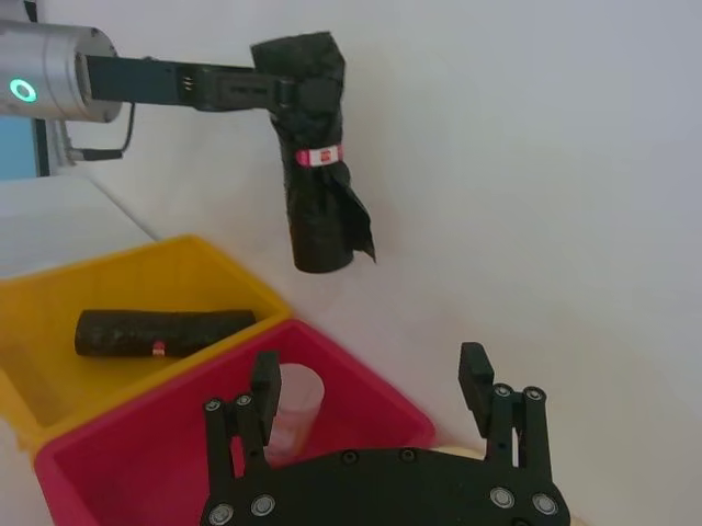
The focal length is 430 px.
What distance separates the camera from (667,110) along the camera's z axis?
233 mm

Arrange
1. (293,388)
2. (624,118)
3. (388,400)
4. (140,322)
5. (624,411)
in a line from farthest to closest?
(140,322)
(388,400)
(293,388)
(624,411)
(624,118)

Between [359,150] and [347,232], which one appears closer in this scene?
[347,232]

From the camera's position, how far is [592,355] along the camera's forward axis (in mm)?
293

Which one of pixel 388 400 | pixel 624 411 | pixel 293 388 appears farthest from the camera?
pixel 388 400

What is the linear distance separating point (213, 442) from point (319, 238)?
7.43 inches

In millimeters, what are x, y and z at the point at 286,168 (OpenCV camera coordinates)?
(-44, -64, 290)

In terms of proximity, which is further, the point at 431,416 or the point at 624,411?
the point at 431,416

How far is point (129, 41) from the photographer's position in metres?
0.55

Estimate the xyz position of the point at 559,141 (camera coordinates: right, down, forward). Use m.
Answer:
(0.132, -0.077, 0.272)

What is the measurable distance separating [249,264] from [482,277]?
0.914 feet

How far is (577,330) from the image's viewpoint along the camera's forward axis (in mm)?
295

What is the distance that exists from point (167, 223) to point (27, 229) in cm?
17.7

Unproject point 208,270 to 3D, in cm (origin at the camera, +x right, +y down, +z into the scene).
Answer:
(-16.9, 0.8, 50.5)

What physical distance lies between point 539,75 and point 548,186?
2.79 inches

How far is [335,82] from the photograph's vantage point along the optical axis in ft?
0.84

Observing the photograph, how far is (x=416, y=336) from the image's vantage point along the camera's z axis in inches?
15.05

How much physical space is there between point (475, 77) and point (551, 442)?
0.28 m

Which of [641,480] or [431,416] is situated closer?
[641,480]

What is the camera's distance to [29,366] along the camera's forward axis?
0.39 metres

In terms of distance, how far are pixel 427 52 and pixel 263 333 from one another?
28.0 cm

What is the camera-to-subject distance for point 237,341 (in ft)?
1.29

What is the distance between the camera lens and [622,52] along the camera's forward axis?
239 millimetres
